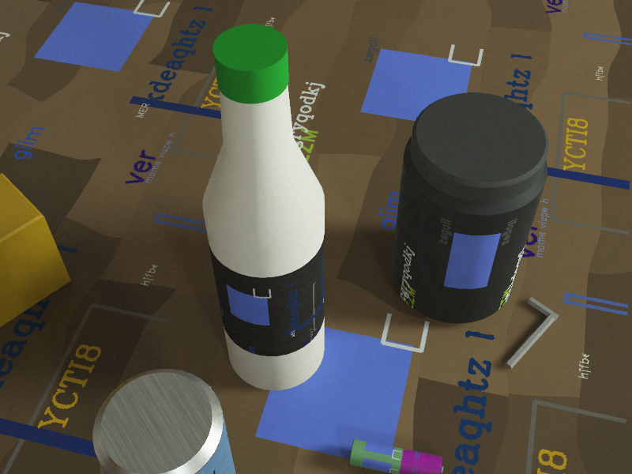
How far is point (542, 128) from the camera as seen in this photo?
43.6 centimetres

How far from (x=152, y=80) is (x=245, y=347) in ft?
0.986

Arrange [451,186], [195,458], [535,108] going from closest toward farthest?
[195,458]
[451,186]
[535,108]

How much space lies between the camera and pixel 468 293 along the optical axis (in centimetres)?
47.9

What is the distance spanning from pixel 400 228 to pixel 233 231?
0.137m

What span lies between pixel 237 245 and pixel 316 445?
0.484 ft

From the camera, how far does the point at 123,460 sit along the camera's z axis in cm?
31.4

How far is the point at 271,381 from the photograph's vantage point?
475 mm

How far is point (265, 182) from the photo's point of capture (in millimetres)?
358

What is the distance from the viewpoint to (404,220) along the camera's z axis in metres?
0.469

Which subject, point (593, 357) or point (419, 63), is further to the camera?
point (419, 63)

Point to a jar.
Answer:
(467, 205)

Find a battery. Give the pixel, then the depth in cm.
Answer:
(393, 459), 44.0 cm

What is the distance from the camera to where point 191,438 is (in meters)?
0.320

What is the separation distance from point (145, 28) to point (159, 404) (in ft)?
1.521

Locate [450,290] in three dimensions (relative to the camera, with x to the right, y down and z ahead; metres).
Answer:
(0.080, 0.032, 0.478)

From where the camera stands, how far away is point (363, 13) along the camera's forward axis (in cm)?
71.9

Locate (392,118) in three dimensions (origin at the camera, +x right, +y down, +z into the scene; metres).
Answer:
(0.060, -0.094, 0.633)

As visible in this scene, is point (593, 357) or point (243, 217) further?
point (593, 357)
